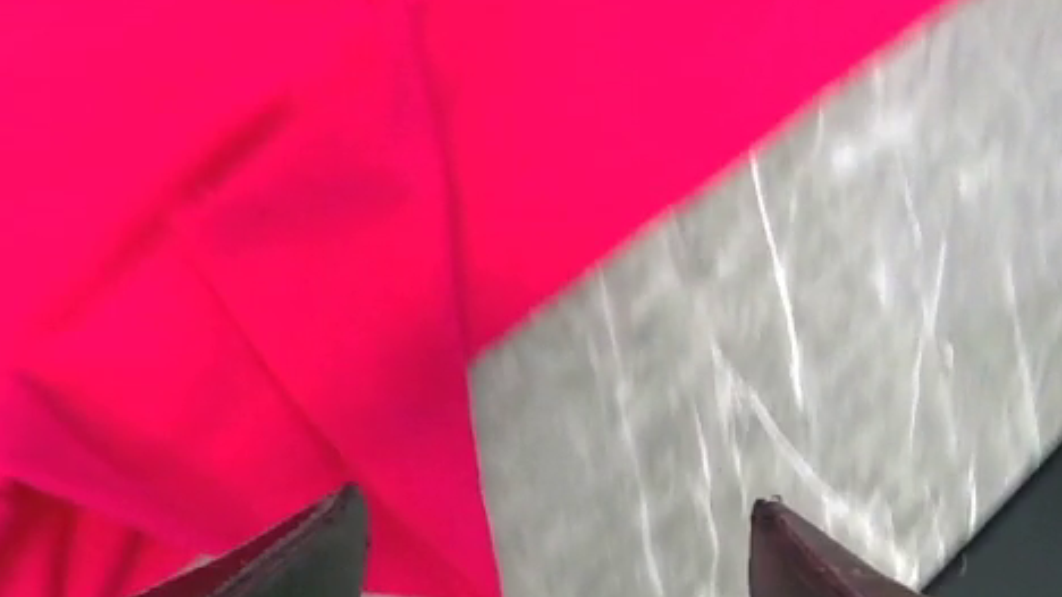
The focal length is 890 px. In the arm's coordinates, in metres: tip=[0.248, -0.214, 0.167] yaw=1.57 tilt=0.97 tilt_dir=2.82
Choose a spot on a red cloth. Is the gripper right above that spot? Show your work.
Red cloth: at (243, 137)
Spot straight below the gripper: (382, 468)
Error right in the picture: about -0.044 m
Error up in the picture: about 0.101 m
Picture right, in the arm's axes = (cos(yaw), sin(yaw)) = (cos(1.57), sin(1.57)) = (0.001, 1.000)
Picture up, in the arm's axes = (-sin(yaw), cos(yaw)) = (-1.000, 0.001)
Move = error right * picture right + error up * picture up = -0.044 * (0.001, 1.000) + 0.101 * (-1.000, 0.001) = (-0.101, -0.044) m
Goal = tip + move = (0.248, -0.214) + (-0.101, -0.044) = (0.147, -0.258) m
Length of the move = sqrt((-0.101)^2 + (-0.044)^2) = 0.110 m
Lined up (within 0.02 m)? 0.110 >= 0.02, so no
